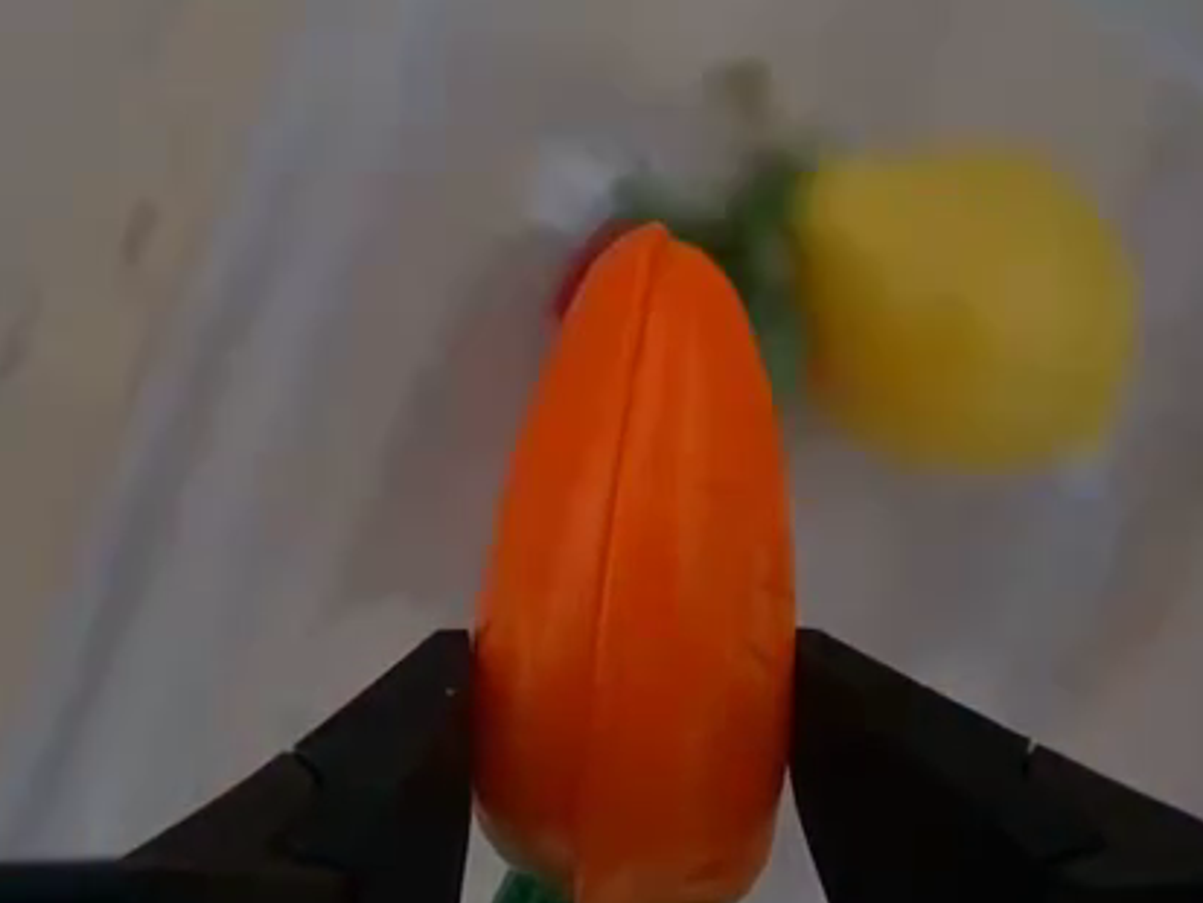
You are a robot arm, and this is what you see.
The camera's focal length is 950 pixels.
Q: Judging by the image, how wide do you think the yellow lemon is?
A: It's about 4.3cm across.
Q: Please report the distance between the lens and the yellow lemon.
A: Maybe 11.3cm.
